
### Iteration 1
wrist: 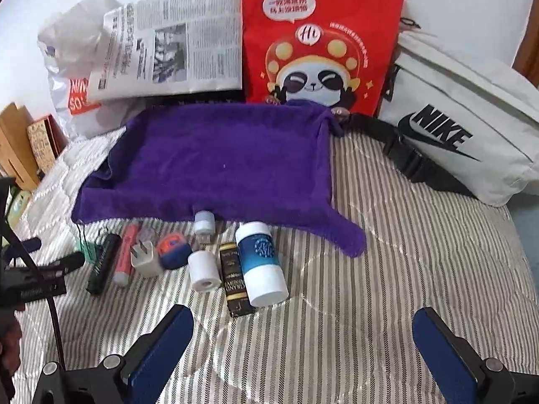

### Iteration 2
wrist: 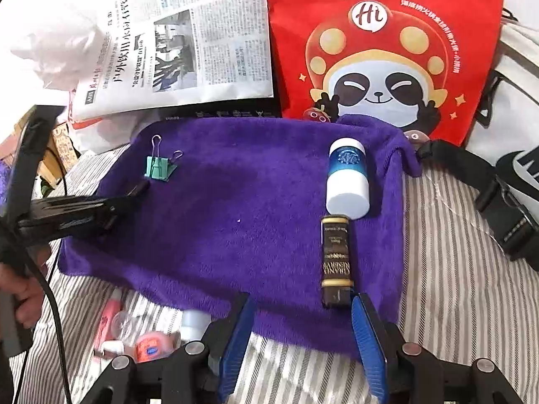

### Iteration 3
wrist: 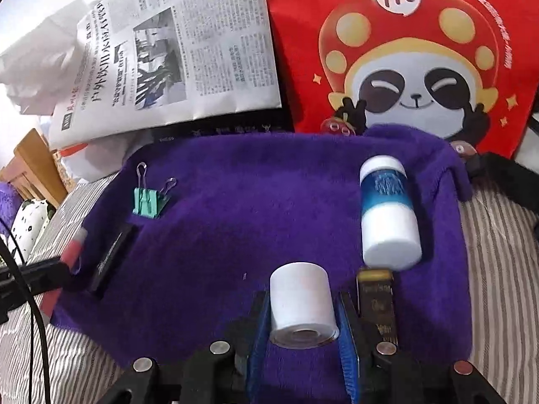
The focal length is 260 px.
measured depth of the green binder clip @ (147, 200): 22.1 cm
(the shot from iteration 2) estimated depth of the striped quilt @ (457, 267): 19.4 cm
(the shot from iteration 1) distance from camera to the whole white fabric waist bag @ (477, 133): 27.8 cm
